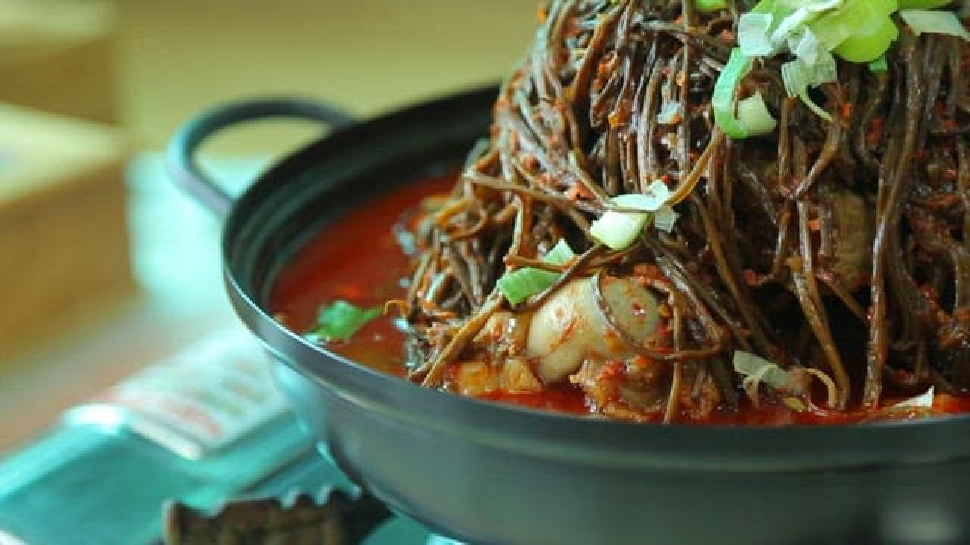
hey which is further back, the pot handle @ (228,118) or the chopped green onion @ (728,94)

Measured from the camera, the farther of the pot handle @ (228,118) and the chopped green onion @ (728,94) is the pot handle.

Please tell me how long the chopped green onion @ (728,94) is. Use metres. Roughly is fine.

Lengthwise, the chopped green onion @ (728,94) comes in at around 0.03 m.

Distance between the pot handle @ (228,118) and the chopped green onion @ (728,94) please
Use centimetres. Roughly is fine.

The Euclidean distance from the pot handle @ (228,118) to the chopped green onion @ (728,94) measures 25 cm.

